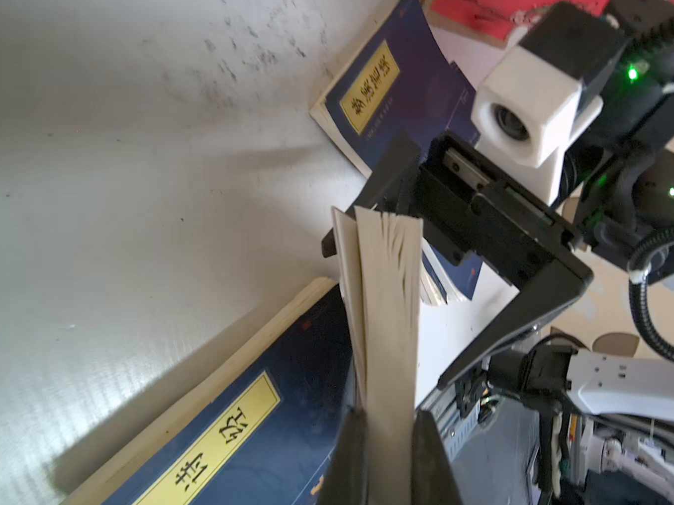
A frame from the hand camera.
depth from camera for the surface at x=34, y=231
Reply in plain English.
=> The surface at x=34, y=231 lies at roughly 7.2 inches from the camera.
Judging from the image, how far is the surface at x=156, y=362 from the surface at x=152, y=253? Reply in plain English.
=> In the real scene, the surface at x=156, y=362 and the surface at x=152, y=253 are separated by 2.4 inches, point to point.
Which is more close to camera, the surface at x=156, y=362 or the surface at x=467, y=30? Reply in plain English.
=> Measured from the camera, the closer of the surface at x=156, y=362 and the surface at x=467, y=30 is the surface at x=156, y=362.
In this image, is the surface at x=221, y=164 over 21 inches away from the camera?
=> No.
Camera-to-surface at x=152, y=253 range? Reply in plain English.
=> The estimated depth of the surface at x=152, y=253 from the camera is 8.4 inches.
Estimate the true distance between the surface at x=467, y=30 and the surface at x=221, y=164. Reply in plain English.
=> The actual distance between the surface at x=467, y=30 and the surface at x=221, y=164 is close to 14.4 inches.
i need the depth for the surface at x=465, y=478
Reply in plain English.
=> The surface at x=465, y=478 is at a depth of 20.1 inches.
